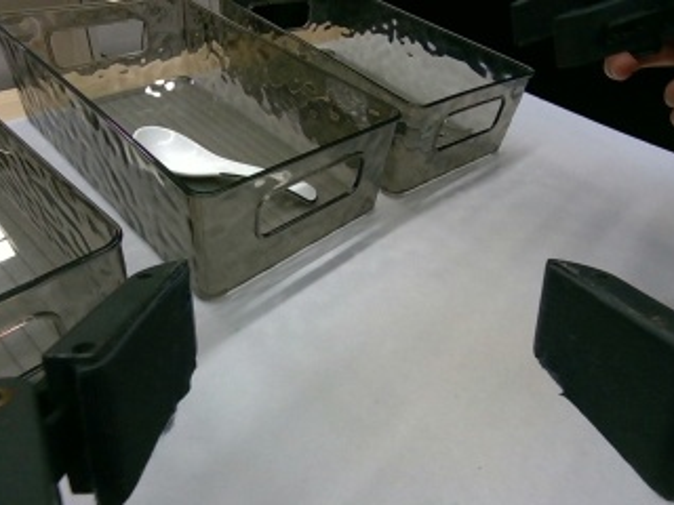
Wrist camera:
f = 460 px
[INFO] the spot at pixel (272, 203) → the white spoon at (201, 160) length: 6 cm
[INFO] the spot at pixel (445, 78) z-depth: 45 cm
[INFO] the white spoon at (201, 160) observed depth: 33 cm
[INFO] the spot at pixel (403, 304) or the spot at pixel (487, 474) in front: The spot at pixel (487, 474)
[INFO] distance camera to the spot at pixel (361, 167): 29 cm
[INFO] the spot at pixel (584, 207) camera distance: 38 cm
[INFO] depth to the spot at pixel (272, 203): 32 cm
